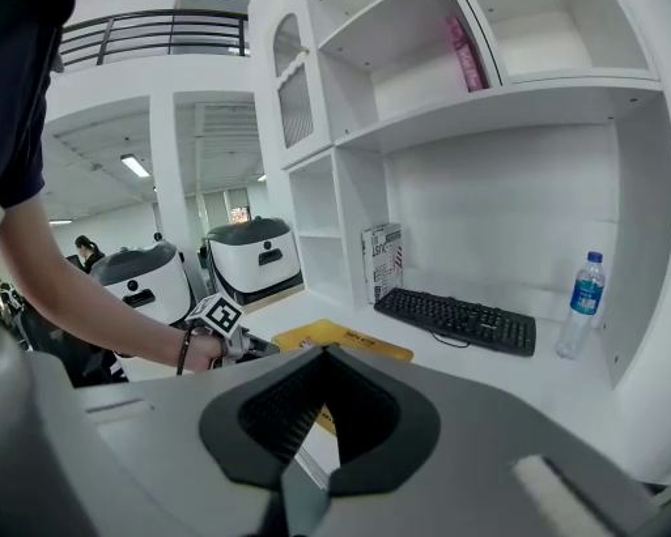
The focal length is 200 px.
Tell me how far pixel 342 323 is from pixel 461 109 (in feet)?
1.97

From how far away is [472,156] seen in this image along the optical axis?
45.5cm

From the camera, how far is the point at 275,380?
0.07m

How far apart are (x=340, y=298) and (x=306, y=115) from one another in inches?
24.28

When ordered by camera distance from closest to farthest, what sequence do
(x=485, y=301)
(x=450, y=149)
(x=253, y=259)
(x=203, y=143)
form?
1. (x=450, y=149)
2. (x=485, y=301)
3. (x=253, y=259)
4. (x=203, y=143)

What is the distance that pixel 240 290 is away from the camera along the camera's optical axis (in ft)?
3.62

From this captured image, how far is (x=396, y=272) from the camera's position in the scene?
0.69 meters

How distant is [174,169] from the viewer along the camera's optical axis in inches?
48.19

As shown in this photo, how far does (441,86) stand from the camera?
40.0 cm

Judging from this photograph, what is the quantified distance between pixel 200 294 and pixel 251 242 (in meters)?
0.93

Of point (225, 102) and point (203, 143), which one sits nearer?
point (225, 102)

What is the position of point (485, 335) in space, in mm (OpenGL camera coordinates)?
(357, -164, -400)

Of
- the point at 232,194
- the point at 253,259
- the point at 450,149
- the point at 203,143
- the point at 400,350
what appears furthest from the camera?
the point at 232,194

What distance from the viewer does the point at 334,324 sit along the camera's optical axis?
58.3cm

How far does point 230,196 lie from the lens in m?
4.36

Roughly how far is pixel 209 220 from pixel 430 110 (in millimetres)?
5443

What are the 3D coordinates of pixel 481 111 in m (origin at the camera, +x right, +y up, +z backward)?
(0.290, 0.300, -0.267)

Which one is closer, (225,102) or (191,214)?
(225,102)

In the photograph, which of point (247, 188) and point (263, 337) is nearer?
point (263, 337)

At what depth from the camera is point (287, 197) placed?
142.2cm

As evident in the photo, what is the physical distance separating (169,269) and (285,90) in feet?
3.25

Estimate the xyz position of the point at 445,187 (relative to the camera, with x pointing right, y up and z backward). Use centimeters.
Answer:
(35.2, 25.4, -55.4)

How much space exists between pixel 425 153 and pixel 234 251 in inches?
41.19
